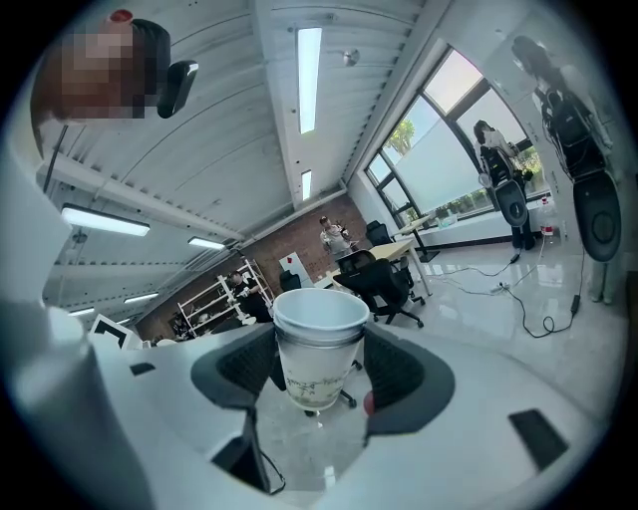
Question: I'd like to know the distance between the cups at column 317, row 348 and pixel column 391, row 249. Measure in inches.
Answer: I get 71.7in.

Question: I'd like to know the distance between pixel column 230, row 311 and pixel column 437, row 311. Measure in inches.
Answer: I get 187.7in.

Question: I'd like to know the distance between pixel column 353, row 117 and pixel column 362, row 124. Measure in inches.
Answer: I get 15.6in.

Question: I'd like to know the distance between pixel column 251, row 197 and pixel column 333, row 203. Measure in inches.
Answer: I get 107.3in.

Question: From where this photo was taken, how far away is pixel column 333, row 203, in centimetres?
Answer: Depth: 479.0cm.

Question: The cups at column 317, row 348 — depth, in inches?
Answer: That's 3.1in.

